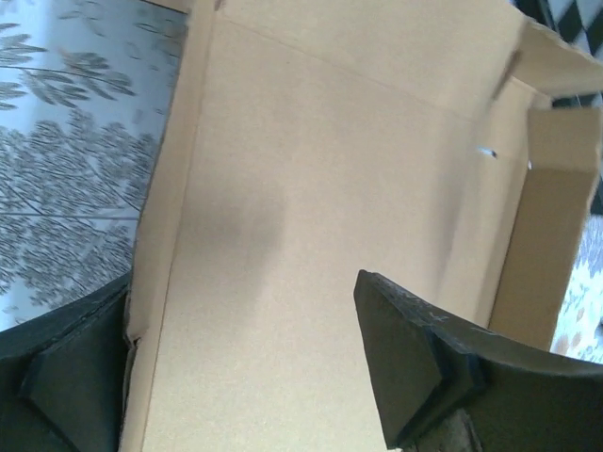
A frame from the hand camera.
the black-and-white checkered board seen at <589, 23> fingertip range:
42.5 cm
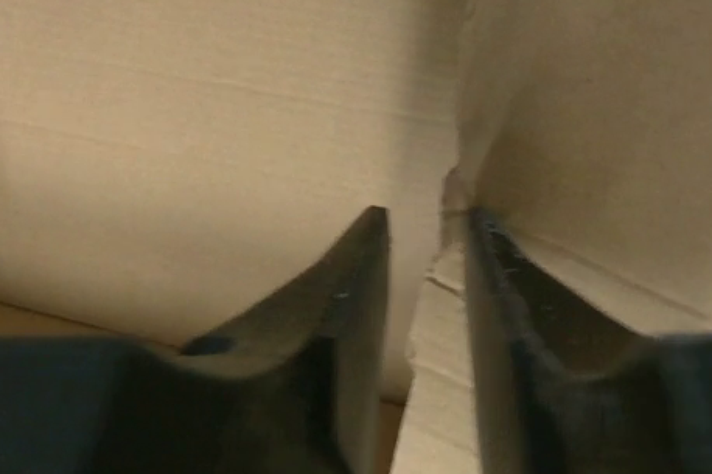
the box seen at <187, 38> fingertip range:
9.0 cm
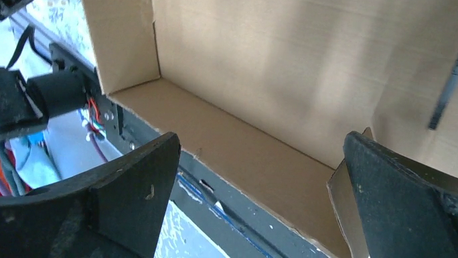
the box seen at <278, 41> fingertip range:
8.4 cm
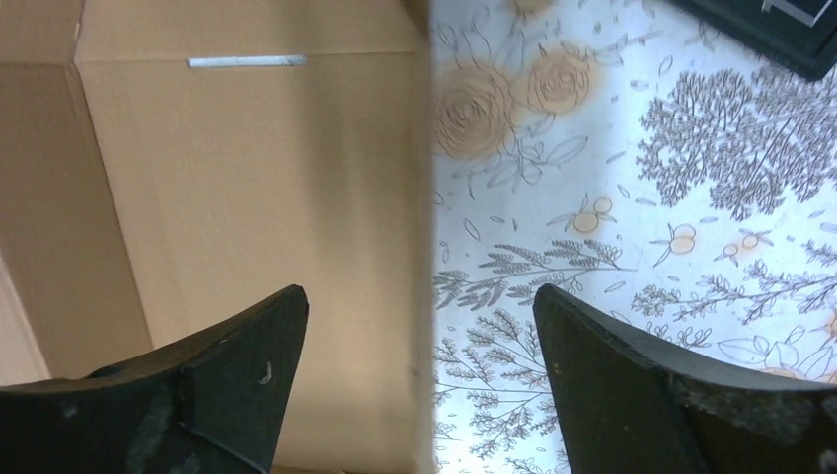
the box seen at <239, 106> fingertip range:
13.8 cm
